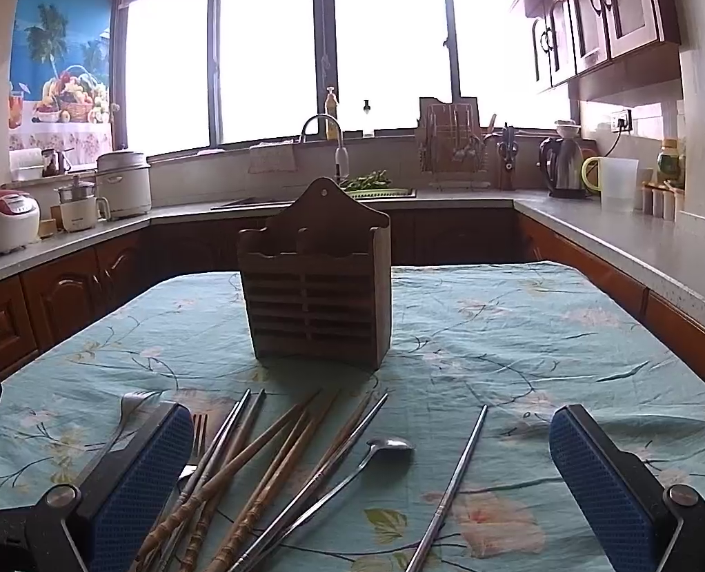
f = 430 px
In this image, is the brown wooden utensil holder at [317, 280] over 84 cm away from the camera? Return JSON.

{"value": false}

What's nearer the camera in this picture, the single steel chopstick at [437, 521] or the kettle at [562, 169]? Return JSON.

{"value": "single steel chopstick"}

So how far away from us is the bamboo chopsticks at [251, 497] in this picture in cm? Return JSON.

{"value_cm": 23.4}

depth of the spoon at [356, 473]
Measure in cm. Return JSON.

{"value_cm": 25.4}

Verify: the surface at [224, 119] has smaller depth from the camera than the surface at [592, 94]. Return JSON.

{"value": false}

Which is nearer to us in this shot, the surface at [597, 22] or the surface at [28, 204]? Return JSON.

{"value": "surface at [597, 22]"}

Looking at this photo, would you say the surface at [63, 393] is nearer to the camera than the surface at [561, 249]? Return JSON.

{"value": true}

